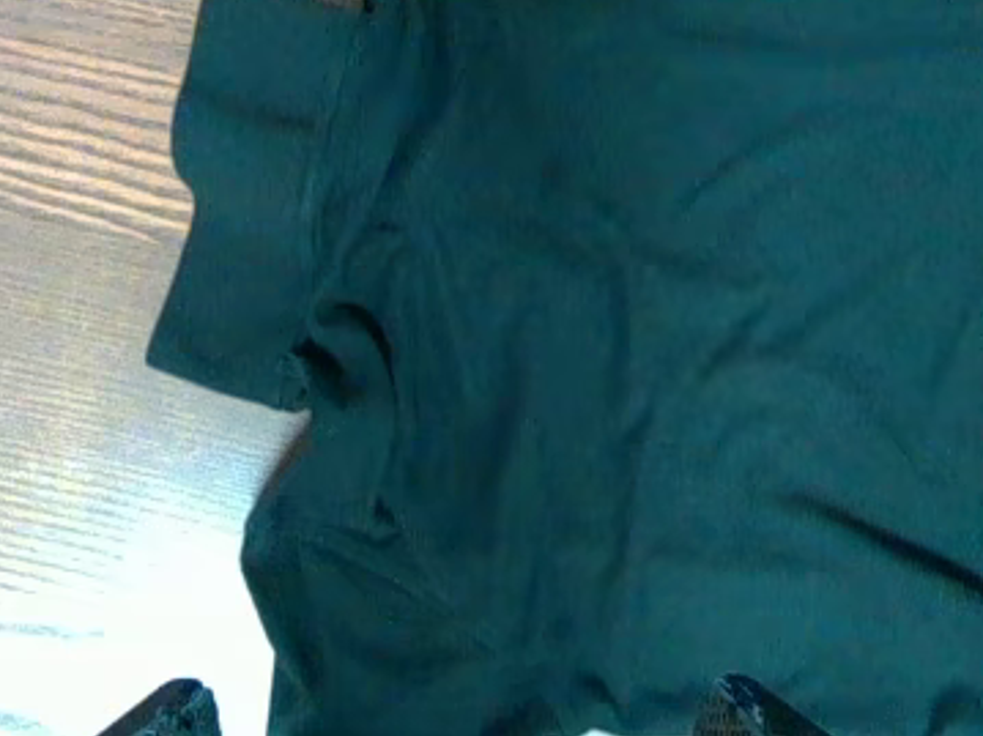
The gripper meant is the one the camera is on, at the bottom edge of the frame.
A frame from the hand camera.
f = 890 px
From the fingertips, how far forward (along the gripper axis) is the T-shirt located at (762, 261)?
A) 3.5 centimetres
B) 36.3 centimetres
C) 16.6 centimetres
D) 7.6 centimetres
B
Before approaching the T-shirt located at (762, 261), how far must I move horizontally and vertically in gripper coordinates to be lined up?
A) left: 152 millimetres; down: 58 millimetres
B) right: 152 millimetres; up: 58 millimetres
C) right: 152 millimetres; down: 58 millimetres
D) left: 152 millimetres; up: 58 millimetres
C
